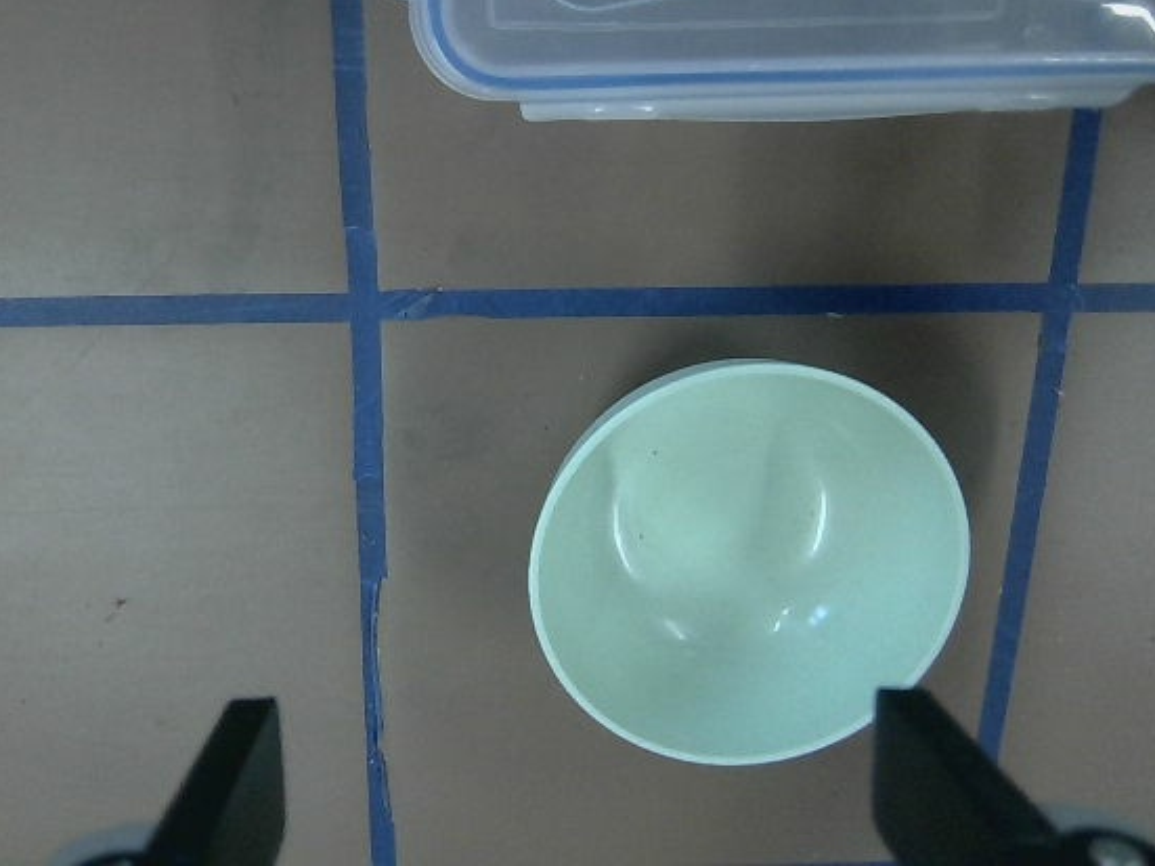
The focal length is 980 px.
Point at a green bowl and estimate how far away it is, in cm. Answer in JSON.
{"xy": [749, 567], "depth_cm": 35.2}
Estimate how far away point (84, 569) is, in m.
0.35
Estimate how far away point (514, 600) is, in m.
0.36
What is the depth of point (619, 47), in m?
0.24
